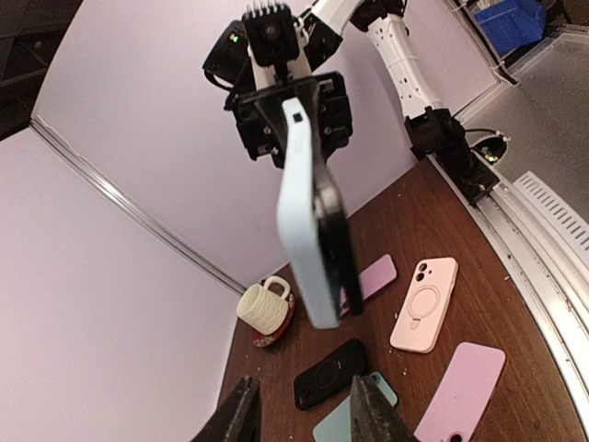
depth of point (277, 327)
about 26.9 inches

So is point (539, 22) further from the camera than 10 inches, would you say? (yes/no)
yes

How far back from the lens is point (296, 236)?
about 4.2 inches

